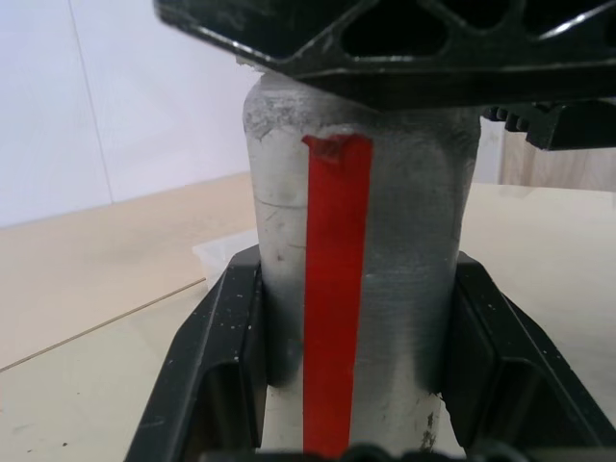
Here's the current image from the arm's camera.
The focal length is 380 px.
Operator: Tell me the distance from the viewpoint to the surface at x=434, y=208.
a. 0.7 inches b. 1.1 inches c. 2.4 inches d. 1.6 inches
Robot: c
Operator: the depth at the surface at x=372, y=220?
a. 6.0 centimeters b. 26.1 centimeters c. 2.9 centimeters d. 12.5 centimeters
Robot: a
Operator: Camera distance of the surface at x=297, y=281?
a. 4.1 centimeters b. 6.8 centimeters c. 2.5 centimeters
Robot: b
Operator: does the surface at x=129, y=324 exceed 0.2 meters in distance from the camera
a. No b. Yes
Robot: b
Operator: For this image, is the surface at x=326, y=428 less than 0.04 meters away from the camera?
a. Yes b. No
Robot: b
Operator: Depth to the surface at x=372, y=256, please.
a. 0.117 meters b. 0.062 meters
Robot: b
